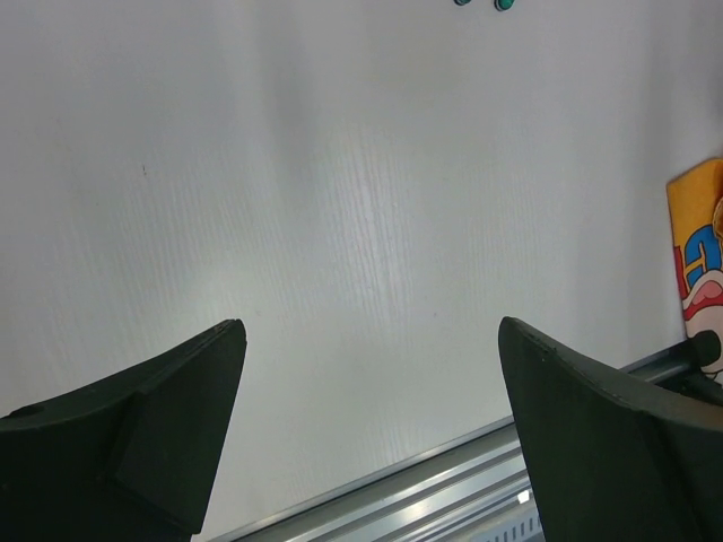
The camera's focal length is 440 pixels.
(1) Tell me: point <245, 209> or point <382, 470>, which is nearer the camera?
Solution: point <245, 209>
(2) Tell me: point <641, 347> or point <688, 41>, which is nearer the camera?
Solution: point <688, 41>
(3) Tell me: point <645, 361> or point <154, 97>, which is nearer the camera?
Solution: point <154, 97>
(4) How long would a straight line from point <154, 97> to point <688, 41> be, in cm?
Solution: 46.3
